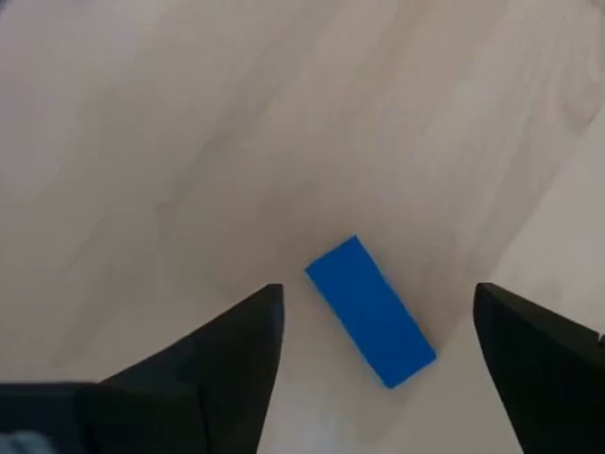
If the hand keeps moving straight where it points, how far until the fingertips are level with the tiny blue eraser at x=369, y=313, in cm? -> About 1.4 centimetres
